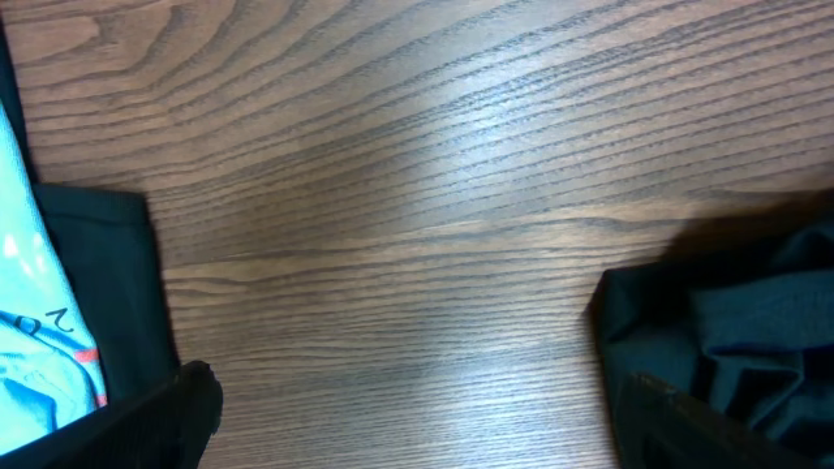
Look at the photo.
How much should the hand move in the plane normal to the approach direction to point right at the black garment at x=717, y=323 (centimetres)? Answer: right by 15.0 centimetres, then down by 6.0 centimetres
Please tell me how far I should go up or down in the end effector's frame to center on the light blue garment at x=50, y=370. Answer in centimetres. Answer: down by 8.1 centimetres
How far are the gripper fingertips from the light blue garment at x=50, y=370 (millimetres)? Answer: around 219 millimetres
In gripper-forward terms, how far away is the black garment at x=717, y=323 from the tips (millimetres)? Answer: around 99 millimetres
